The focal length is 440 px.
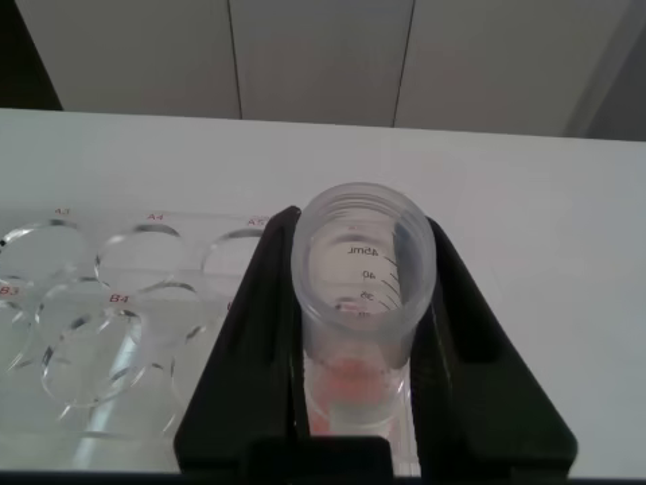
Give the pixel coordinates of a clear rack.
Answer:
(46, 309)

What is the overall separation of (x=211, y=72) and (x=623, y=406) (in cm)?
91.3

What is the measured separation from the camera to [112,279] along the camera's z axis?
0.721 feet

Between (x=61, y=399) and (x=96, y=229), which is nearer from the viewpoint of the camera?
(x=61, y=399)

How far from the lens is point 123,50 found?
0.87 meters

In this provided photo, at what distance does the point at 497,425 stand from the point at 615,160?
291 mm

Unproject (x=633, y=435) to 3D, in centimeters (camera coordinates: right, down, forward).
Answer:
(12.2, 7.6, 17.5)

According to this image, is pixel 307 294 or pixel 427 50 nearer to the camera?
pixel 307 294

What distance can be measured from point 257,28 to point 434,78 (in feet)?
1.18

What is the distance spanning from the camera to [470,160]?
29.0 centimetres

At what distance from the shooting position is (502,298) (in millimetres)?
218

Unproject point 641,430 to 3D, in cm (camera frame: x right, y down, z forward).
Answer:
(12.6, 7.5, 17.7)

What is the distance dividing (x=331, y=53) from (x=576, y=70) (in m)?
0.45

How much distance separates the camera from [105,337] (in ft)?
0.65

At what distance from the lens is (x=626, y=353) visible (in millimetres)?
199

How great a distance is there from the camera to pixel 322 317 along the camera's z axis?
8.9 centimetres

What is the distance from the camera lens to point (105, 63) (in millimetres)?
888

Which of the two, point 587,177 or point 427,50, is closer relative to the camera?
point 587,177
